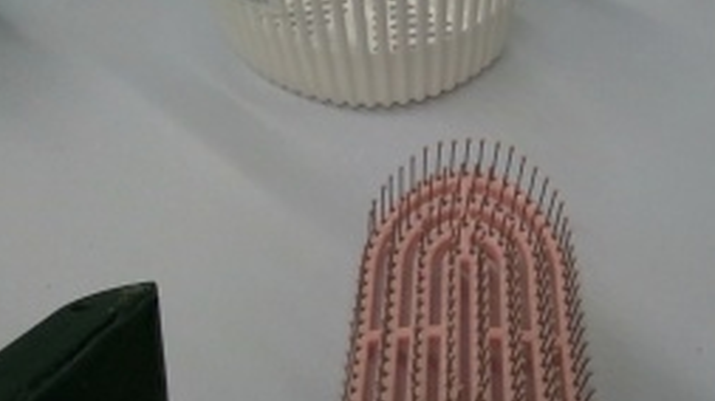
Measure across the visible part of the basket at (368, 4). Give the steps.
True size ≈ 12.2 cm
Opposite edges: (219, 12), (510, 12)
Apparent size = 510 - 219 = 291 px
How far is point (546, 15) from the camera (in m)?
0.301
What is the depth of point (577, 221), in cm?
22.5
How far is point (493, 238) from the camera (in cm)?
20.6
